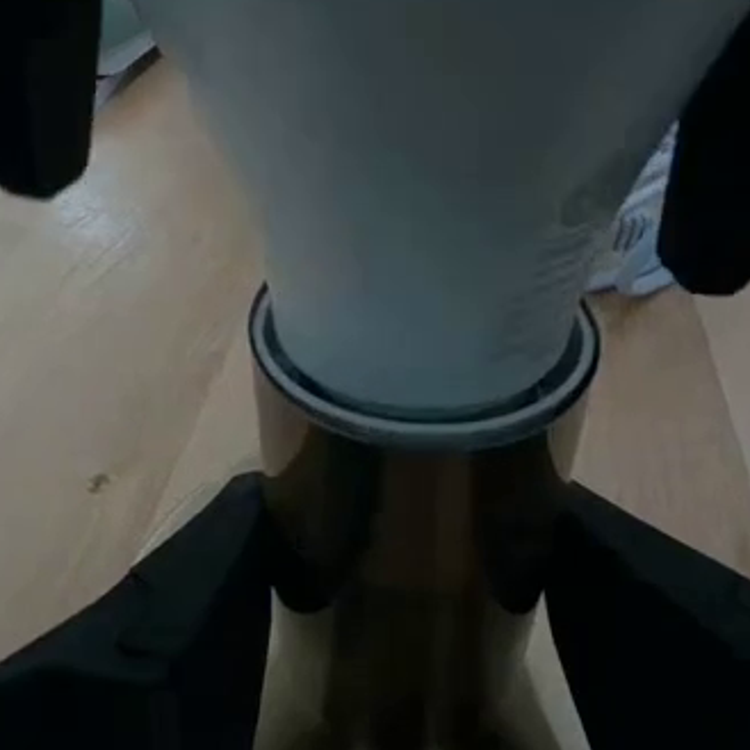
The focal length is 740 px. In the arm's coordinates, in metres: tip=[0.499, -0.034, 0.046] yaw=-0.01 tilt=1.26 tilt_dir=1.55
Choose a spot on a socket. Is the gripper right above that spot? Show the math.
Socket: at (411, 514)
Spot straight below the gripper: (389, 677)
Gap right in the picture: about -0.004 m
Gap up in the picture: about -0.023 m (as if seen from straight overhead; perspective puts the point's pixel above the landing spot)
Picture right, in the arm's axes = (cos(yaw), sin(yaw)) = (cos(-0.01), sin(-0.01)) = (1.000, -0.010)
Picture up, in the arm's axes = (-sin(yaw), cos(yaw)) = (0.010, 1.000)
Move = gap right * picture right + gap up * picture up = -0.004 * (1.000, -0.010) + (-0.023) * (0.010, 1.000) = (-0.004, -0.023) m
Goal = tip + move = (0.499, -0.034) + (-0.004, -0.023) = (0.495, -0.057) m
Distance to move = sqrt((-0.004)^2 + (-0.023)^2) = 0.023 m
Lined up (within 0.02 m)? 0.023 >= 0.02, so no
